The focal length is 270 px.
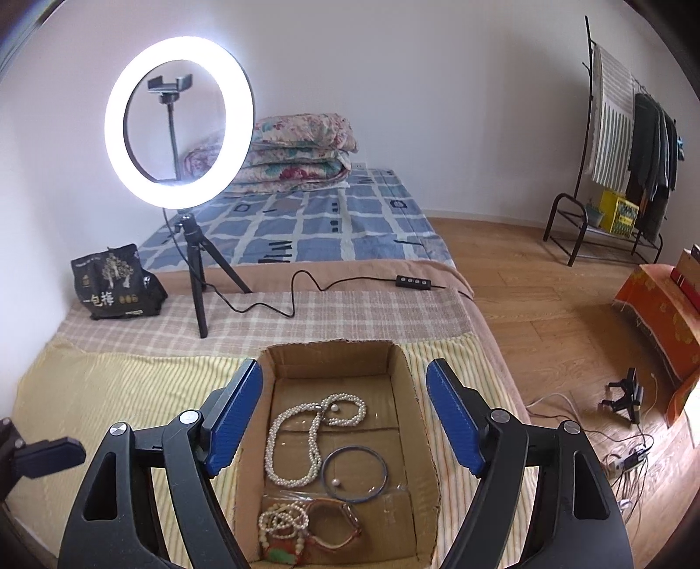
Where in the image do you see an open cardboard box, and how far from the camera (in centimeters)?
(420, 438), 23.0 centimeters

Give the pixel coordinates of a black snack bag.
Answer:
(116, 282)

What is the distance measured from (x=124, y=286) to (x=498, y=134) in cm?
188.9

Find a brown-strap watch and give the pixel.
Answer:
[337, 523]

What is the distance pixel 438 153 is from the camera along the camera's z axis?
1.385 meters

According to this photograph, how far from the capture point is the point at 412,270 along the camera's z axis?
22.02 inches

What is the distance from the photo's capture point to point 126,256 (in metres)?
0.388

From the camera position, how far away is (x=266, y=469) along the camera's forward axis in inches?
9.35

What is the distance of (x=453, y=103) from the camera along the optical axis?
118.1 cm

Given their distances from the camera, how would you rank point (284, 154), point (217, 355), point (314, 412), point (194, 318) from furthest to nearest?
1. point (284, 154)
2. point (194, 318)
3. point (217, 355)
4. point (314, 412)

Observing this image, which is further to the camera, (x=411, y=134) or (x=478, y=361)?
(x=411, y=134)

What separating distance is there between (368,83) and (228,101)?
131.3cm

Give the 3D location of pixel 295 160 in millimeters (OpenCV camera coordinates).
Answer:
(-198, -530, 992)

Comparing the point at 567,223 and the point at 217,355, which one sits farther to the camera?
the point at 567,223

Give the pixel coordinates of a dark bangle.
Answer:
(355, 473)

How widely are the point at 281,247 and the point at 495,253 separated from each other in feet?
3.758

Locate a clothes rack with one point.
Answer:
[621, 131]

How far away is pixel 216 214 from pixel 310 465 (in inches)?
36.31

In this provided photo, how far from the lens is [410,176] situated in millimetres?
1488

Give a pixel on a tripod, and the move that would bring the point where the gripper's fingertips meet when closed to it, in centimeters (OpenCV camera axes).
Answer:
(197,280), offset (-24.5, -5.4, 27.1)

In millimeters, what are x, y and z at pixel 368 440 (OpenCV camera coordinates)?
(27, 172, 275)

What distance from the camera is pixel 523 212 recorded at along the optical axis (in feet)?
5.124

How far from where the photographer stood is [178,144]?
2.980ft
